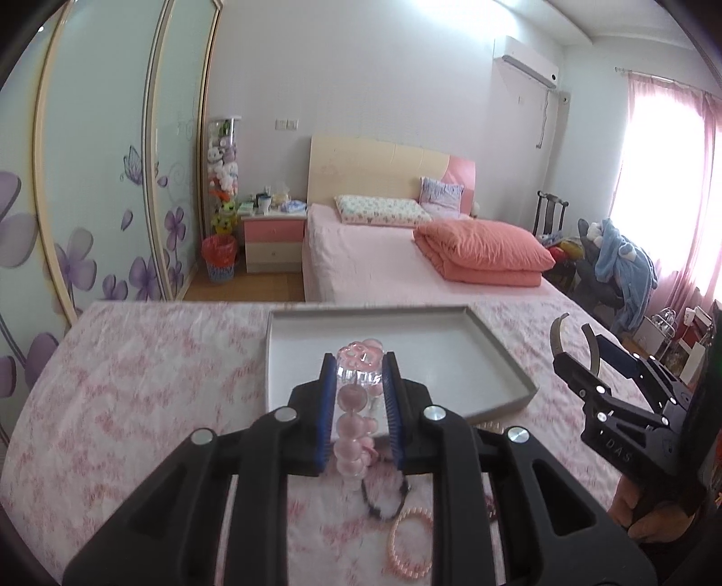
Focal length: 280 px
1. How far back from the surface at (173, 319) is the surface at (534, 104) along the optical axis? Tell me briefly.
That's about 1.62 metres.
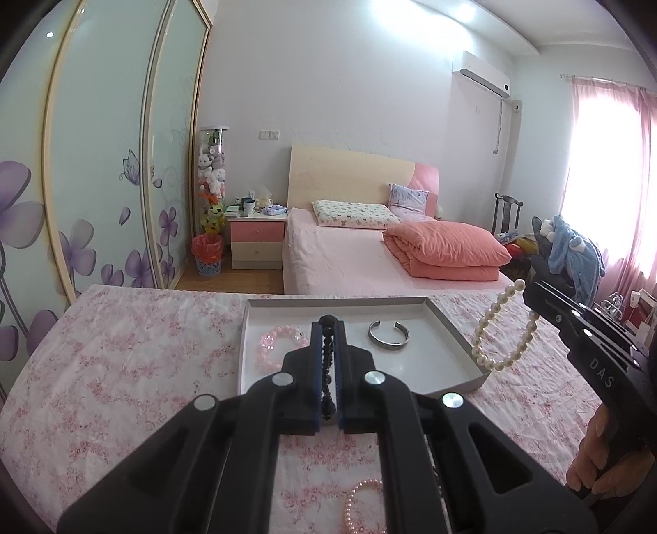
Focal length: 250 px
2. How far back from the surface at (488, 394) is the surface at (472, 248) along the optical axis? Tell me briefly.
That's about 0.97 metres.
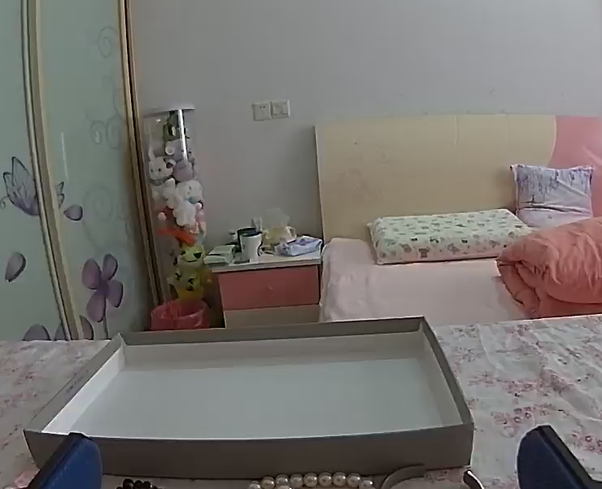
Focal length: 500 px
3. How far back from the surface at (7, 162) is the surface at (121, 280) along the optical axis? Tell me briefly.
That's about 0.75 metres.
